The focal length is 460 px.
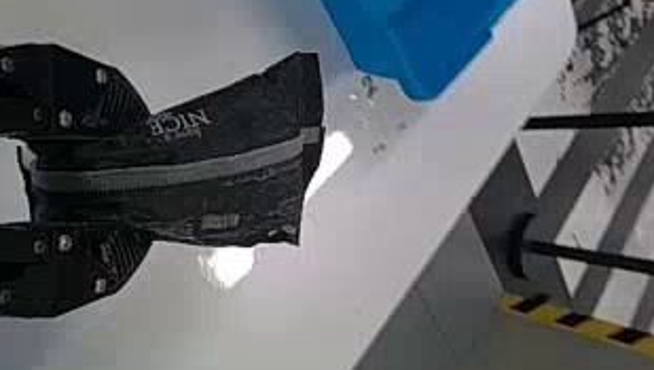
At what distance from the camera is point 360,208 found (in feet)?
1.364

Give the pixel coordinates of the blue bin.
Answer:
(409, 45)

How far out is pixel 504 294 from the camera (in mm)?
2092

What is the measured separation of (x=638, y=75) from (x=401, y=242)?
3204mm

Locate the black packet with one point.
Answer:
[242,182]

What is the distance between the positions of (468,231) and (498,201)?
0.247 meters

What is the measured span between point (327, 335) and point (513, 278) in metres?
2.003

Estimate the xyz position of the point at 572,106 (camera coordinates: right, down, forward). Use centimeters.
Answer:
(124.8, -40.1, 240.1)

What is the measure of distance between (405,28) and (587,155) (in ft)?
8.335

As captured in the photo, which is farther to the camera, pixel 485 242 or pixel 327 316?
pixel 485 242

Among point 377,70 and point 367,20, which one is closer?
point 367,20

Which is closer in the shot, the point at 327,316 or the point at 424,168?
the point at 327,316

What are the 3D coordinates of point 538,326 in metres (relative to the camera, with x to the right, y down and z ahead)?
(0.848, 0.571, 1.901)

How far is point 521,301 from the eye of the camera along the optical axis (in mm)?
2038

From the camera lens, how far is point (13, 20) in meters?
0.235

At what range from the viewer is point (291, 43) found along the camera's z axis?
35.3 centimetres

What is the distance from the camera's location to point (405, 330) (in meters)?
1.661

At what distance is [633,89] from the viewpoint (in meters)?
2.914

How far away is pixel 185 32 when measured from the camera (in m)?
0.298
